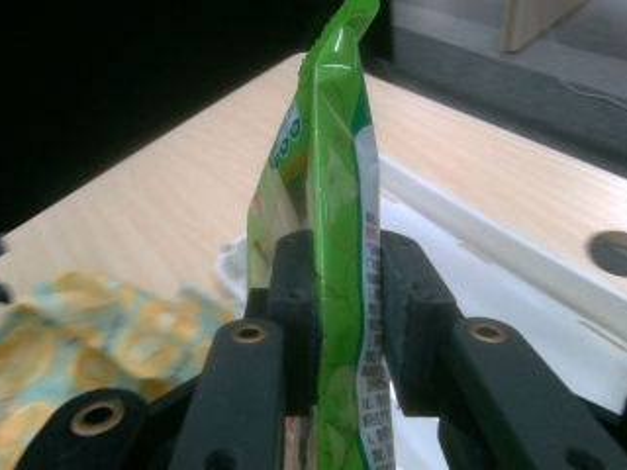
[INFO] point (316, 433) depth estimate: 8.5 centimetres
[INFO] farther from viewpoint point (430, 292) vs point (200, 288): point (200, 288)
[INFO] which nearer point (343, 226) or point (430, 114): point (343, 226)
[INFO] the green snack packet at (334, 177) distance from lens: 8.7 centimetres
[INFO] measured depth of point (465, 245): 39.7 centimetres
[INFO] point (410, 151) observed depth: 49.5 centimetres
